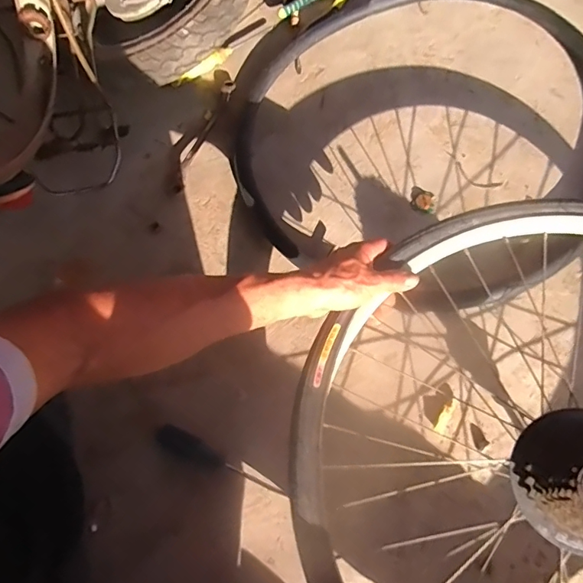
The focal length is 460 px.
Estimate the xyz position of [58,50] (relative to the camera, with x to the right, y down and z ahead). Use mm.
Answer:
(-340, -352, 662)

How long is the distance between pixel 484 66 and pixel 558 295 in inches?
16.27

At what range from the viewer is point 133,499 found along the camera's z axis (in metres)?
0.603

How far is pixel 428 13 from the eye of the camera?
79.9 cm

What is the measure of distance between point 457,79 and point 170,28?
470mm

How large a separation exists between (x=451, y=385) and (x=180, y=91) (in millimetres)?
649

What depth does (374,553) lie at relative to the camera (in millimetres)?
549

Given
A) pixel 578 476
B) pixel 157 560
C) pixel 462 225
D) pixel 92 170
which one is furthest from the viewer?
pixel 92 170

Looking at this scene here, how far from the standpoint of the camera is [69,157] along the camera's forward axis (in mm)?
715

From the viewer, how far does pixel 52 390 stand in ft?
1.130

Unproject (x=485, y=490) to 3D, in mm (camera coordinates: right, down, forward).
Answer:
(235, 240, 565)

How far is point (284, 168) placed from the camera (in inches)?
29.07

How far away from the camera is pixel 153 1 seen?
2.400ft

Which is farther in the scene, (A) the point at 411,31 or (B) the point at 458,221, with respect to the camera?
(A) the point at 411,31

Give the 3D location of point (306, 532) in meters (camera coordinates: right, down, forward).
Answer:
(0.016, 0.253, 0.489)

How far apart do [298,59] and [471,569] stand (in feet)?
2.598

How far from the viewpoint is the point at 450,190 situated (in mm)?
694

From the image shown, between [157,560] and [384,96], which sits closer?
[157,560]

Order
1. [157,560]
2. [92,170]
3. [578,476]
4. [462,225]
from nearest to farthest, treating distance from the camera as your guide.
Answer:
[578,476] < [462,225] < [157,560] < [92,170]

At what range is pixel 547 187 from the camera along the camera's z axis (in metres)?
0.680

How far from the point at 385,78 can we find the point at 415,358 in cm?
48.1

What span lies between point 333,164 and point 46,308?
50.7cm

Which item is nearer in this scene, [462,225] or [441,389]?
[462,225]
